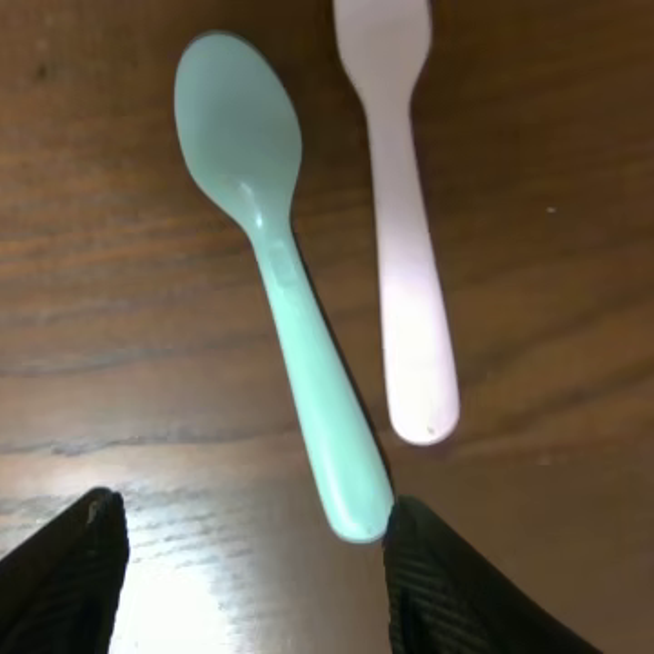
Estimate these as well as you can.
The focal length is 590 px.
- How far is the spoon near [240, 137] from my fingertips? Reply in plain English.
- The spoon near [240, 137] is 117 millimetres away.
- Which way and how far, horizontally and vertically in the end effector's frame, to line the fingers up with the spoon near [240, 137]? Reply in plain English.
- Move the gripper 3 millimetres to the left and 50 millimetres up.
